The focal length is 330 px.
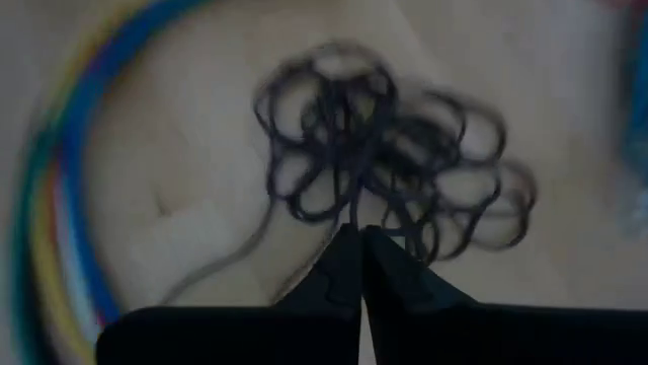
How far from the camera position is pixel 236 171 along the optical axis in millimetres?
154

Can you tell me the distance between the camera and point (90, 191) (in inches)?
5.73

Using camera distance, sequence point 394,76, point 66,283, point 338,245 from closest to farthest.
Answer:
point 338,245
point 66,283
point 394,76

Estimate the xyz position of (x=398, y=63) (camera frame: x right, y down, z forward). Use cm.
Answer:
(3.7, -6.2, 17.0)

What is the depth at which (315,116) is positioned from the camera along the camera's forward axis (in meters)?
0.161

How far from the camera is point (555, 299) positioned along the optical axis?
160 millimetres

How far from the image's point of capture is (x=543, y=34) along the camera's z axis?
7.14 inches

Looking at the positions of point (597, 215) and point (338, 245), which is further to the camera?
point (597, 215)

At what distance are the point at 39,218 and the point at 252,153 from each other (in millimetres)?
91

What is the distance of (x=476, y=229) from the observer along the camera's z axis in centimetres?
16.0

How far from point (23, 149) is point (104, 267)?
0.213 ft

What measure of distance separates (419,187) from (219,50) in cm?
11.8

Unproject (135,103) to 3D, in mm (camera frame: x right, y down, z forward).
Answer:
(-90, -37, 153)

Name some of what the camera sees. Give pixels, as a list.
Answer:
- dark purple rubber bands (390, 157)

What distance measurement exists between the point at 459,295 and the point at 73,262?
0.148 meters

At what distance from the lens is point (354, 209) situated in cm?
15.5

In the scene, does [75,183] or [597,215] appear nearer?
[75,183]

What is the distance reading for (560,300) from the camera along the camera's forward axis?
160 mm
